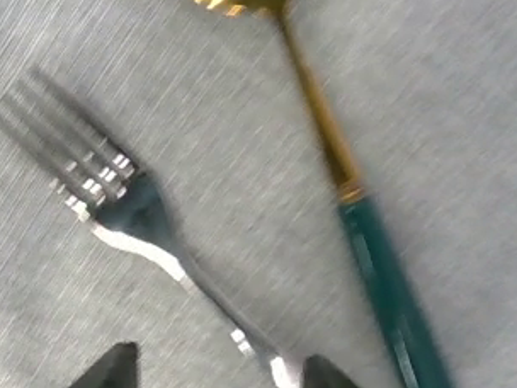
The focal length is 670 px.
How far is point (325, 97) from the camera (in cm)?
18.7
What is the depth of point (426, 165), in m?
0.194
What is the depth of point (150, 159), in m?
0.188
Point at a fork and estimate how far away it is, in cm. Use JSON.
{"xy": [99, 177], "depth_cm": 18.7}
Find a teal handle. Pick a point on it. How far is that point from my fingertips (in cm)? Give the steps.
Where the fingertips would meet: at (213, 364), depth ≈ 14.9 cm
Teal handle: at (402, 320), depth ≈ 19.8 cm
Ahead = object depth - fingertip depth = 19.8 - 14.9 = 4.9 cm
Right of the fingertips ≈ 5.5 cm
Down from the fingertips ≈ -0.7 cm
Total distance = √(ahead² + right² + down²) = √(4.9² + 5.5² + (-0.7)²) = 7.4 cm
